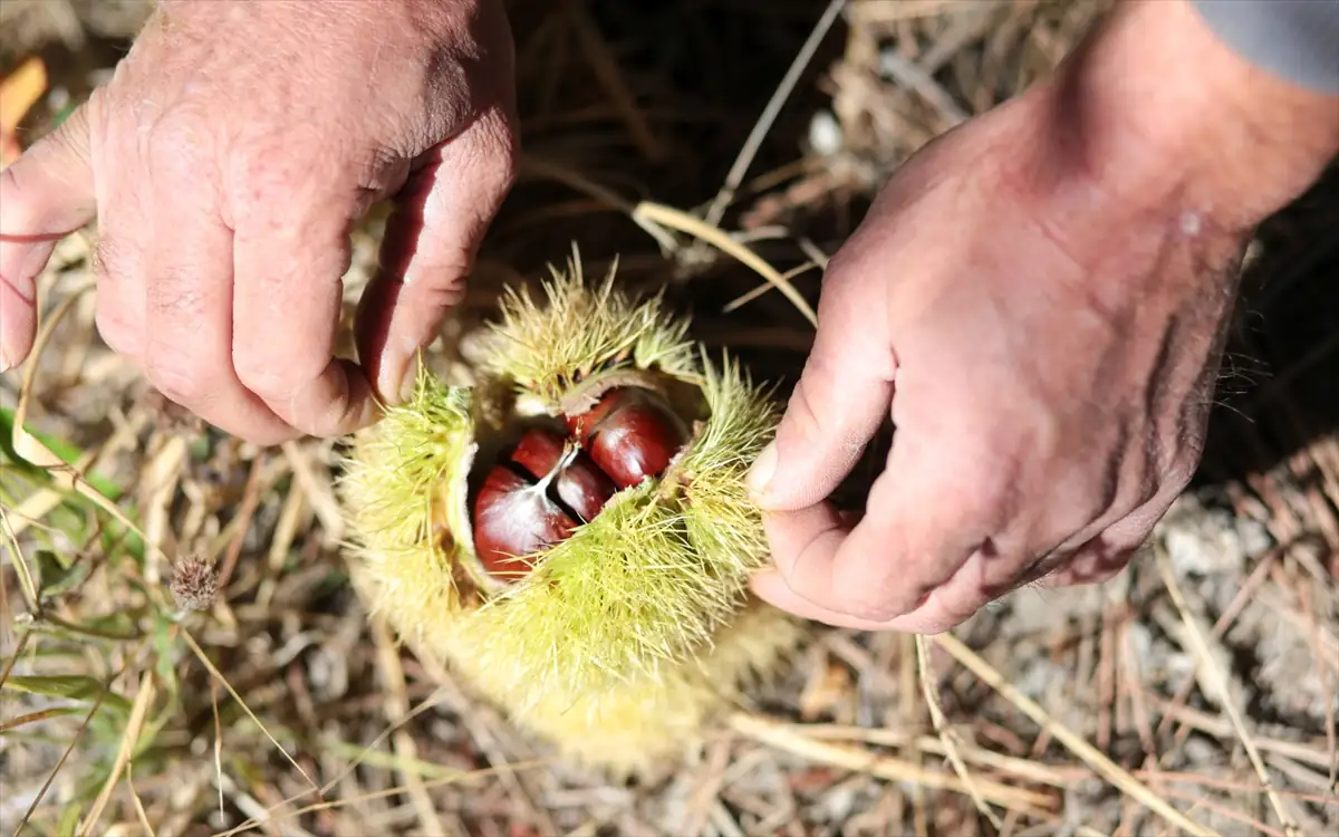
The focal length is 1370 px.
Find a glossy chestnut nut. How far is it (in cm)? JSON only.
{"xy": [629, 434], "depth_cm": 28.9}
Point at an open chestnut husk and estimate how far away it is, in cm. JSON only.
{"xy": [576, 523], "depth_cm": 29.4}
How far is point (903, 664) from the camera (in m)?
0.367
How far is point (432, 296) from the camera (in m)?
0.295
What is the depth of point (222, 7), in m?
0.284
